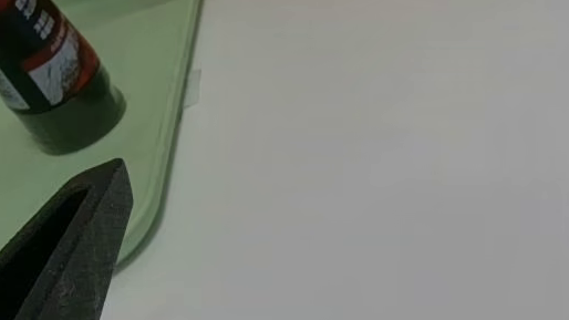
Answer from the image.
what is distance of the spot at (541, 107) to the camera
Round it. 0.26 m
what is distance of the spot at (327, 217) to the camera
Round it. 0.26 m
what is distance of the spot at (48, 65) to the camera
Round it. 0.32 m
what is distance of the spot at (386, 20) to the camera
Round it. 0.34 m
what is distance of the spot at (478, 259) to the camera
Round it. 0.22 m
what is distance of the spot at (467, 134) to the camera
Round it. 0.26 m
